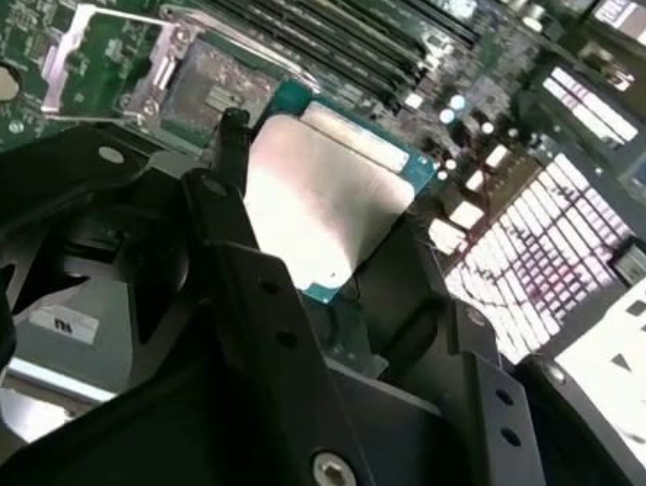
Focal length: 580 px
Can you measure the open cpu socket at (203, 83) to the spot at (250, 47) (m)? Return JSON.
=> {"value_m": 0.033}
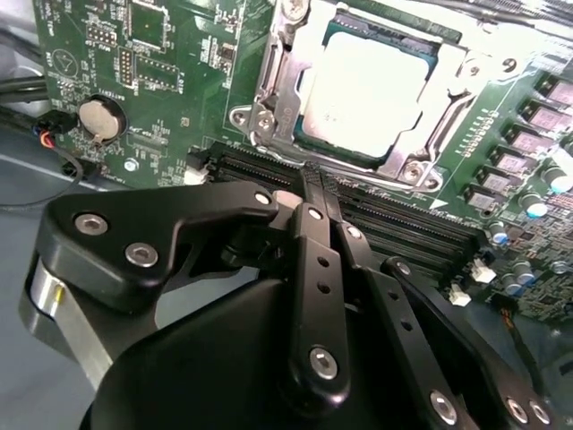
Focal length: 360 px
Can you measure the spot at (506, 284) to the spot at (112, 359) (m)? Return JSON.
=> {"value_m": 0.194}
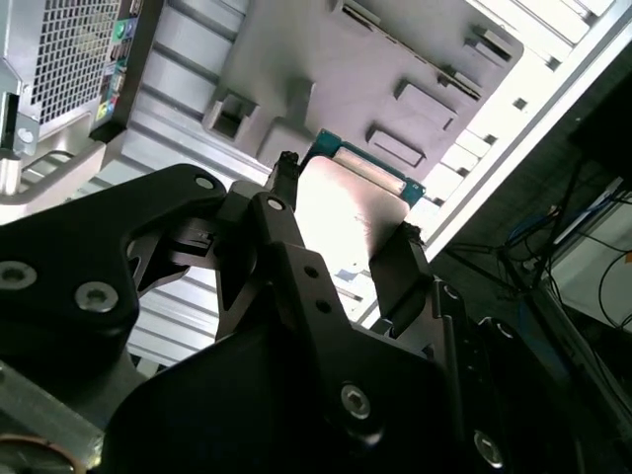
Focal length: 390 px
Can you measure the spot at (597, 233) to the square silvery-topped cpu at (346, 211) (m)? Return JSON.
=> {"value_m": 1.418}
